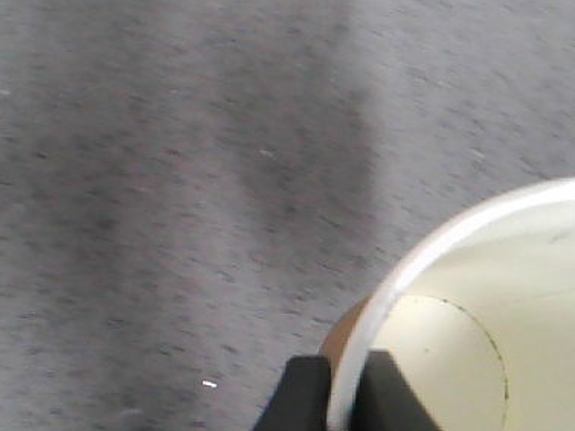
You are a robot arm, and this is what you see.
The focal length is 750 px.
Could you estimate how far the spot at 269,305 is from the camera? Round it. 0.32 metres
Looking at this photo, what's the depth of the spot at 67,338? Round it. 0.31 metres
What depth does the camera see the spot at 507,75 at? Round it. 0.37 metres
